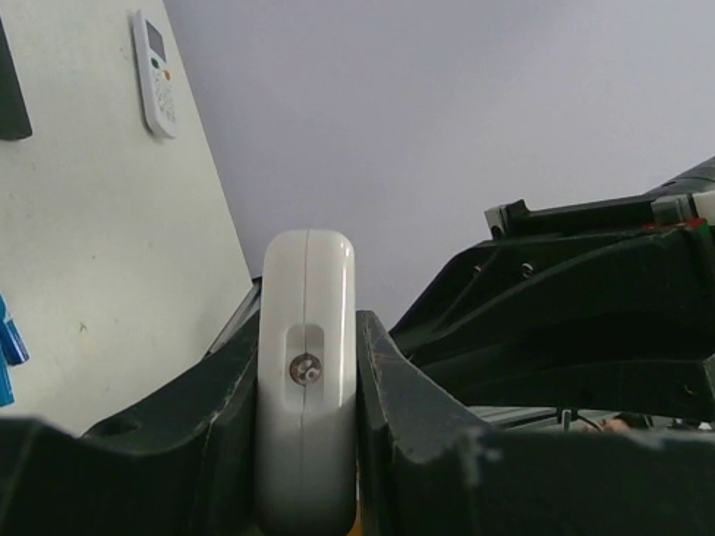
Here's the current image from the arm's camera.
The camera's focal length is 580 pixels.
[request] Which one is deeper in the image, the point at (186, 3) or the point at (213, 494)?
[reply] The point at (186, 3).
[request] Which one is deeper in the image, the point at (337, 410) or the point at (664, 27)?
[reply] The point at (664, 27).
[request] Which one is deeper in the image, the point at (53, 311) or the point at (475, 479)?
[reply] The point at (53, 311).
[request] What depth does the camera see the point at (657, 245) at?
[reply] 17.4 cm.
[request] How far is the point at (337, 410) from the point at (53, 311)?
[reply] 34.5 cm.
